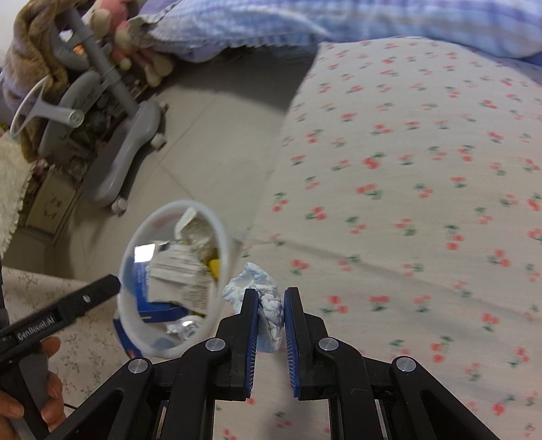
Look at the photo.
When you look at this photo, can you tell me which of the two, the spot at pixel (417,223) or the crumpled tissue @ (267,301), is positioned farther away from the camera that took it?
Looks like the spot at pixel (417,223).
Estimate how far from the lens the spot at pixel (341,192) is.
19.0 cm or so.
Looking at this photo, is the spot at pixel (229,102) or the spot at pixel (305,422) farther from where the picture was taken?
The spot at pixel (229,102) is the more distant one.
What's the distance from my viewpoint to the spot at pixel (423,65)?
Depth: 19.1 cm.
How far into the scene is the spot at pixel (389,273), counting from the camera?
15.0 cm, roughly.
